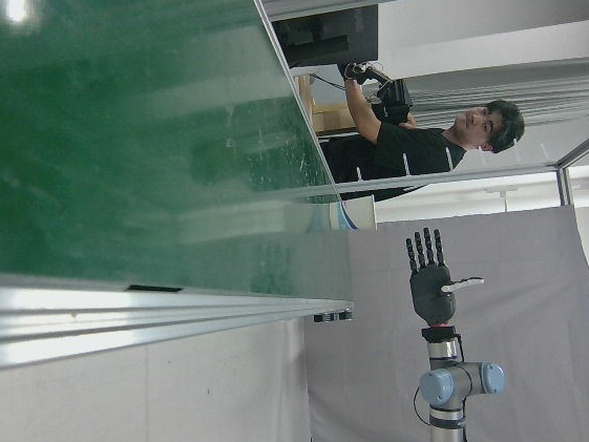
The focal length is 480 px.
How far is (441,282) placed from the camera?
1.344 meters

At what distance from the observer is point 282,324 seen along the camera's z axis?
4.523 feet

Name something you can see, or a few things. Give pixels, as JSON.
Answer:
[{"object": "person", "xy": [420, 144]}]

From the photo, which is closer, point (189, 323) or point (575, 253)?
point (189, 323)

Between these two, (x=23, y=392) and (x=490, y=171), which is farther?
(x=490, y=171)

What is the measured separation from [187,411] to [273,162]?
1.422 ft

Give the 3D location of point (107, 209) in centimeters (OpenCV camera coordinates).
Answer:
(-5.9, -0.4, 15.3)

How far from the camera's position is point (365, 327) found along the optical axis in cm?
170.2

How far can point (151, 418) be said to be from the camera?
586 mm

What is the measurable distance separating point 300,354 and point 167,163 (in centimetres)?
150.8

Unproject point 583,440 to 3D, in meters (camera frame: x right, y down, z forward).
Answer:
(0.900, 0.685, 1.527)

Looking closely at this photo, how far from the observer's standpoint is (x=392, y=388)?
65.28 inches

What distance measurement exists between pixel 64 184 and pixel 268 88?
1.063ft

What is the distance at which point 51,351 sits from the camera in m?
0.127

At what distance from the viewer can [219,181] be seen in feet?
0.880

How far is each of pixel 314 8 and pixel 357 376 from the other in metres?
1.354

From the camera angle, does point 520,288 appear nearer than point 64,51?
No

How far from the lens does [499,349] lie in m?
1.604
